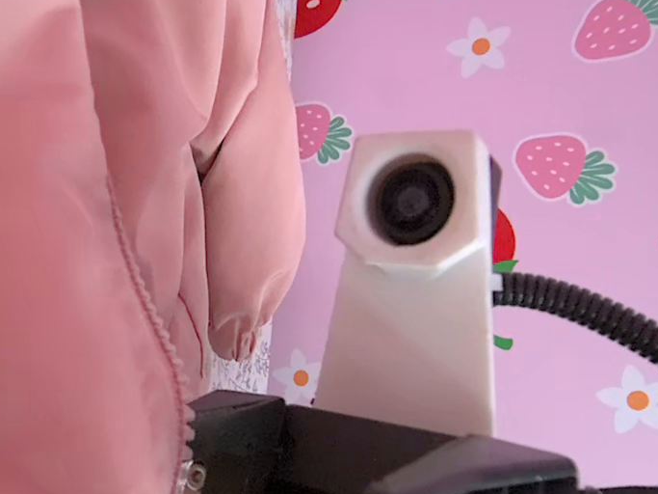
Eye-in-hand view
Where along the depth axis is the spot at (246, 39), counting from the camera in inches? Answer: 14.5 inches
Depth to the spot at (450, 311), please. Measure in inches. Answer: 5.7 inches
Which is the closer of the two, the spot at (293, 423) or the spot at (221, 33)? Answer: The spot at (293, 423)
How far off is the spot at (562, 402) from whoever took this picture in inches? Answer: 29.4 inches
does the camera sit more than 70 inches from the spot at (631, 202)
Write 1 for yes and 0 for no. Answer: 0
